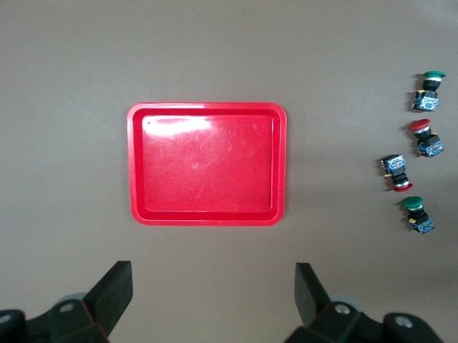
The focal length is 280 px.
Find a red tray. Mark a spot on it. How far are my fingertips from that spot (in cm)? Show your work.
Where the fingertips would meet: at (213, 279), depth: about 16.4 cm
Red tray: at (207, 160), depth: about 61.7 cm
Ahead = object depth - fingertip depth = 61.7 - 16.4 = 45.3 cm
Right of the fingertips: about -4.2 cm
Down from the fingertips: about -9.4 cm
Total distance = sqrt(ahead^2 + right^2 + down^2) = sqrt(45.3^2 + (-4.2)^2 + (-9.4)^2) = 46.5 cm
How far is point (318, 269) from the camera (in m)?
0.655
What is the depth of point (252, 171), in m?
0.620
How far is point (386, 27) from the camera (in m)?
0.579
